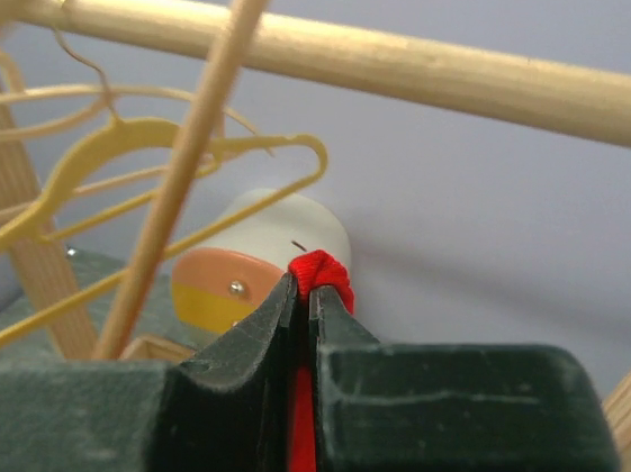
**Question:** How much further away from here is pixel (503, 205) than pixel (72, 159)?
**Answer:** Approximately 11.3 inches.

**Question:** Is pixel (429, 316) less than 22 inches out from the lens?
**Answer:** No.

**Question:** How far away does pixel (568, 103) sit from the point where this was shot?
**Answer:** Approximately 7.0 inches.

